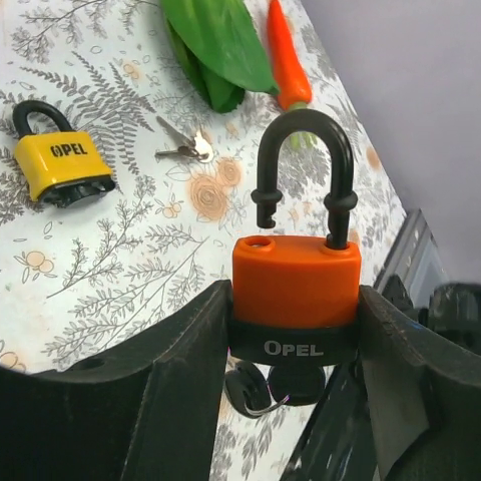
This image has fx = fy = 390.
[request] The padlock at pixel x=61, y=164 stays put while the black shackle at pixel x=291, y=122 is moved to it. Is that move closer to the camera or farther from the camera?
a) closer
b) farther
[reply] b
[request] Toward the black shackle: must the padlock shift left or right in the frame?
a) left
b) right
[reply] b
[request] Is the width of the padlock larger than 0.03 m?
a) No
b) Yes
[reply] b
